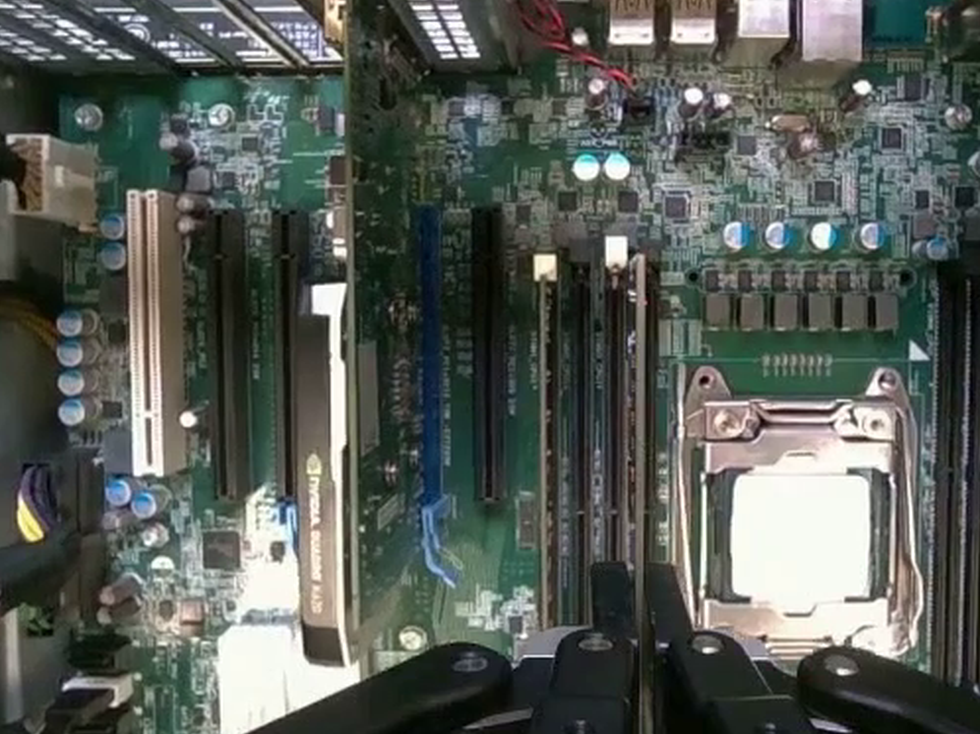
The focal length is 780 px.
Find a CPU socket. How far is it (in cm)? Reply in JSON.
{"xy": [797, 542], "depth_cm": 23.7}
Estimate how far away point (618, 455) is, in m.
0.24
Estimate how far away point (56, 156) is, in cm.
22.1
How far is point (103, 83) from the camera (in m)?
0.24
